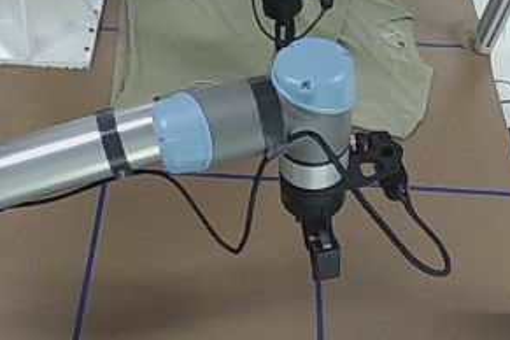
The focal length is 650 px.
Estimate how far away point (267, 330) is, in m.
1.066
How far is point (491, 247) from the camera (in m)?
1.157
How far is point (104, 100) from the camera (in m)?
1.367
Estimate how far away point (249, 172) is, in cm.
125.1
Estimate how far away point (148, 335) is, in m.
1.061
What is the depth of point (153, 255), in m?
1.149
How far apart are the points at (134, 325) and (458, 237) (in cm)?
60.3
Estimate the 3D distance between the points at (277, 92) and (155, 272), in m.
0.599
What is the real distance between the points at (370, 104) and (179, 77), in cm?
40.5
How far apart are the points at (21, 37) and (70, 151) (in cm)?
81.4
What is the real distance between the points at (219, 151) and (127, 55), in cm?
89.0
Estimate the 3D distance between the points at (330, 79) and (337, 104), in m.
0.027
